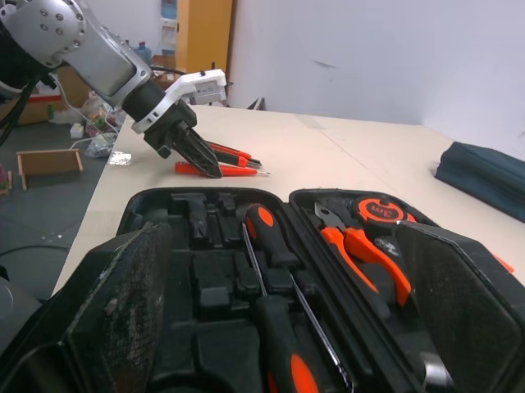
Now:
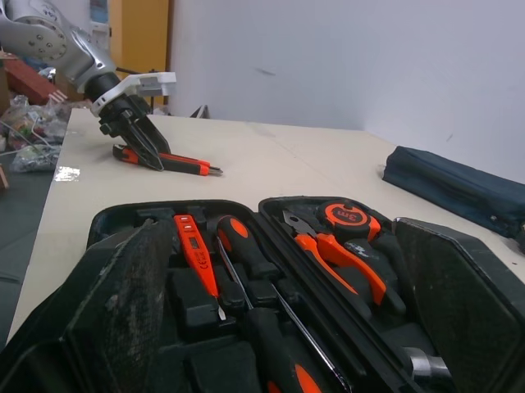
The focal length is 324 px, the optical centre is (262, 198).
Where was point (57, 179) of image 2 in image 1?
[110, 163]
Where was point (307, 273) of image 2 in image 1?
[327, 266]
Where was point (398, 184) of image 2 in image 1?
[451, 183]
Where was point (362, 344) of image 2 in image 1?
[372, 343]
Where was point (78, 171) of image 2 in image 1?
[129, 156]
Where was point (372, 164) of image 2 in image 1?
[426, 160]
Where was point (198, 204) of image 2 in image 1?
[229, 191]
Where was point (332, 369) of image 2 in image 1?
[337, 364]
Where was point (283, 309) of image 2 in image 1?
[297, 300]
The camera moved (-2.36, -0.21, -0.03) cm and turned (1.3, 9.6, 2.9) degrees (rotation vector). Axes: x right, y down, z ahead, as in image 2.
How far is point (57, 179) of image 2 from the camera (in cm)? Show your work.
Match in image 1: (110, 163)
Lens distortion: small
Without the rotation = (110, 163) rotated by (-1.3, -9.6, -2.9) degrees = (36, 177)
Parallax in x = 36 - 57 = -21 px
Pixels from centre = 36 - 262 = -226 px
Depth = (focal length · move right - pixels from centre · move ahead) / parallax = (324 · (-2.36) - (-226) · (-0.03)) / (-21) = (-764.64 - 6.78) / (-21) = -771.42 / (-21) = 36.7 cm
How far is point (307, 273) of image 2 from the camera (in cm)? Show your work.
Match in image 1: (327, 266)
Lens distortion: small
Without the rotation = (327, 266) rotated by (-1.3, -9.6, -2.9) degrees = (276, 270)
Parallax in x = 276 - 307 = -31 px
Pixels from centre = 276 - 262 = 14 px
Depth = (focal length · move right - pixels from centre · move ahead) / parallax = (324 · (-2.36) - 14 · (-0.03)) / (-31) = (-764.64 - (-0.42)) / (-31) = -764.22 / (-31) = 24.7 cm
